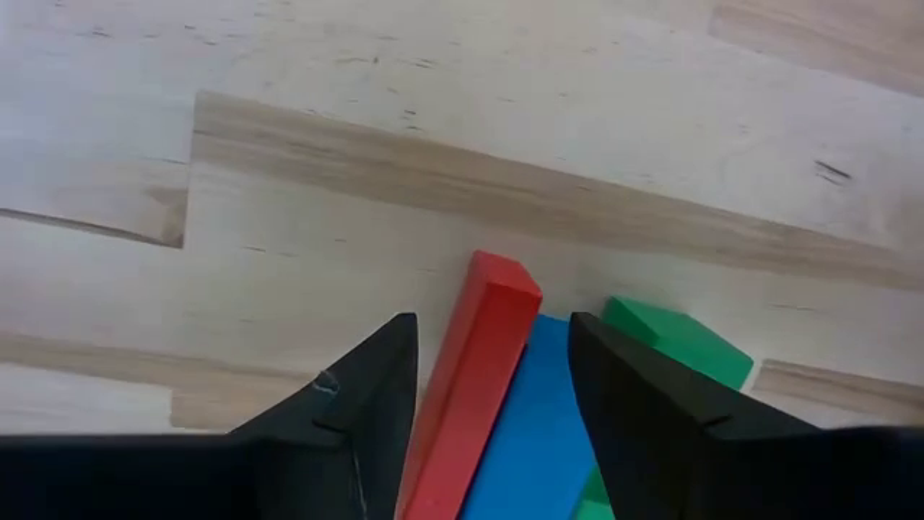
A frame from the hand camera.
Input: If the red block at (498, 301) were pushed straight toward the green block at (666, 330), which way would it move from the camera's view, right or left? Format: JSON
Output: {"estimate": "right"}
Input: In a Ken Burns effect going from the red block at (498, 301) to the green block at (666, 330), does the view drift right or left? Format: JSON
Output: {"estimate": "right"}
